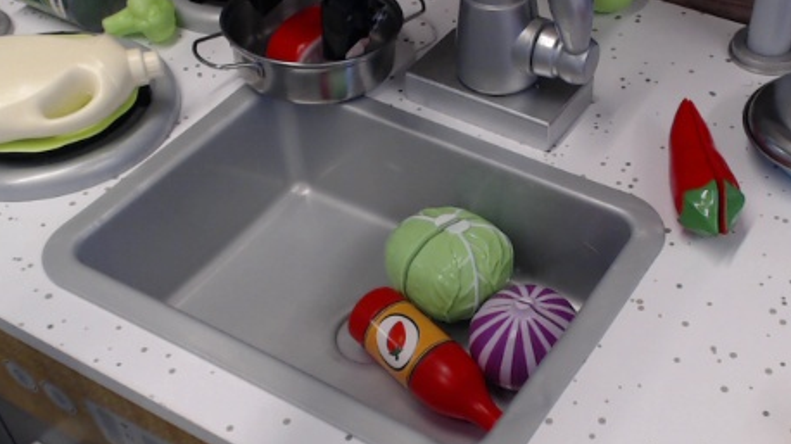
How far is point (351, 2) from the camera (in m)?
0.517
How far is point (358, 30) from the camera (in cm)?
56.0
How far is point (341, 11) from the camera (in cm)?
51.5
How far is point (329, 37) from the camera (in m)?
0.541
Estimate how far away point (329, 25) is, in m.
0.530
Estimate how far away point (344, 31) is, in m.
0.529
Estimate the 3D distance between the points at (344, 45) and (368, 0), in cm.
3.7
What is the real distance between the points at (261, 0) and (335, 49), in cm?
6.0
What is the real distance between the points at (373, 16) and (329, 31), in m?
0.030
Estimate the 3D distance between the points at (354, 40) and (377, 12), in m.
0.047
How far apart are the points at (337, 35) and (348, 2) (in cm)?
2.2
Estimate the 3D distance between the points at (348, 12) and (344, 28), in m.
0.010
